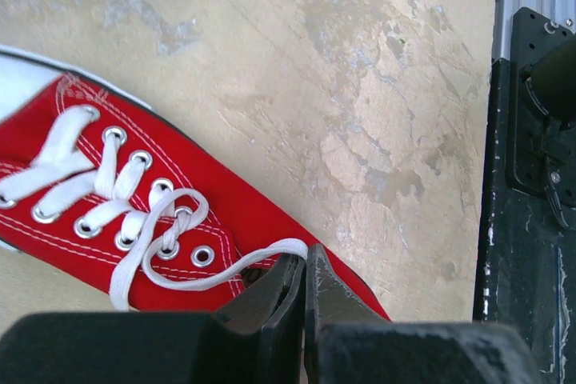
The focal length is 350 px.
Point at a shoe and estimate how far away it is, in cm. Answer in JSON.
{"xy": [110, 199], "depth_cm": 14.9}
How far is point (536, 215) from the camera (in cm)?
27.1
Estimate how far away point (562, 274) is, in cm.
25.7
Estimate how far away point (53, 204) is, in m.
0.136
